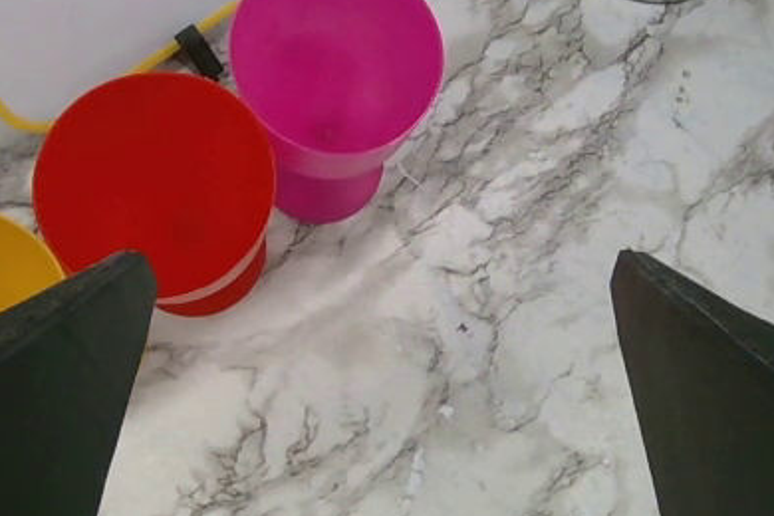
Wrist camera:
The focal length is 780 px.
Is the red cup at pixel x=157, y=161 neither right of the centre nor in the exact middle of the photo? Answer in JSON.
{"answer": "yes"}
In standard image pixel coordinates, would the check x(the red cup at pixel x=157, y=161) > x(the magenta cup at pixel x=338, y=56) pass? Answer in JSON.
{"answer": "no"}
